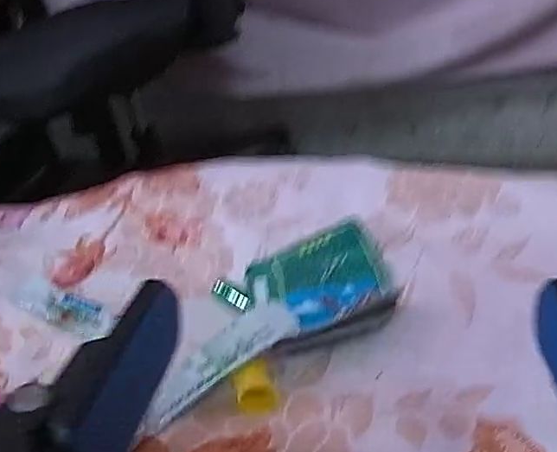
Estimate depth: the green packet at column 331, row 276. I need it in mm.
252 millimetres
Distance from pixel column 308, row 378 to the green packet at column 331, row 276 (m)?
0.055 metres
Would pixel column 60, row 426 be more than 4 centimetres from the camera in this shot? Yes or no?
yes
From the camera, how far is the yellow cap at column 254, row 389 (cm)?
20.6 centimetres
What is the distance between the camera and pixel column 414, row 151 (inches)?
46.5 inches
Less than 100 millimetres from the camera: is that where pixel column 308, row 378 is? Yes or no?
no
